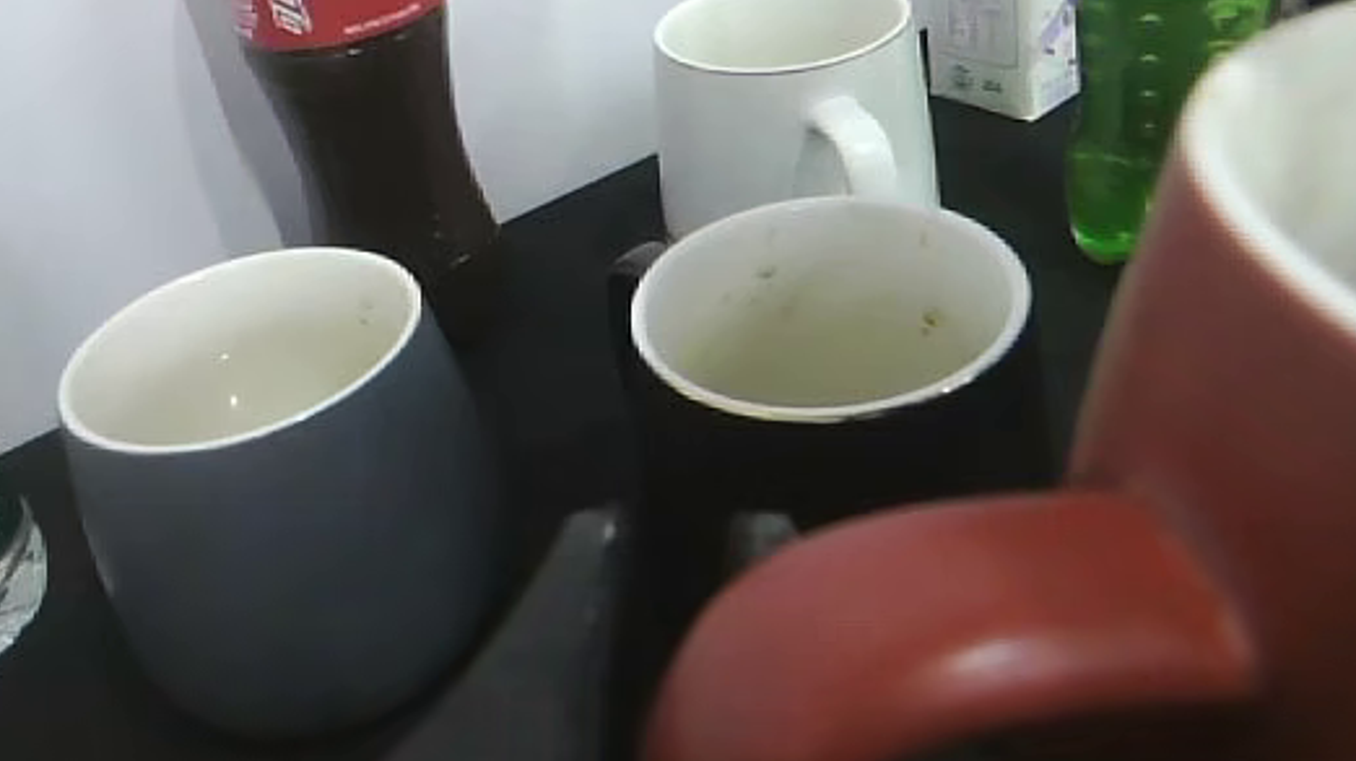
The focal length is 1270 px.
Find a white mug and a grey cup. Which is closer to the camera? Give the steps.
White mug: pixel (791, 94), depth ≈ 35.9 cm
Grey cup: pixel (284, 476), depth ≈ 25.0 cm
Compare the depths: 25.0 < 35.9
Answer: grey cup
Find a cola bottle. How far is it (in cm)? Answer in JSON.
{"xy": [336, 22], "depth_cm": 34.6}
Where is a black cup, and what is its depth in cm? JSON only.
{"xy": [835, 359], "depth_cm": 29.8}
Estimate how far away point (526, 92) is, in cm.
46.4
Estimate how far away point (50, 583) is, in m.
0.335
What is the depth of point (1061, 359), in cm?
36.1
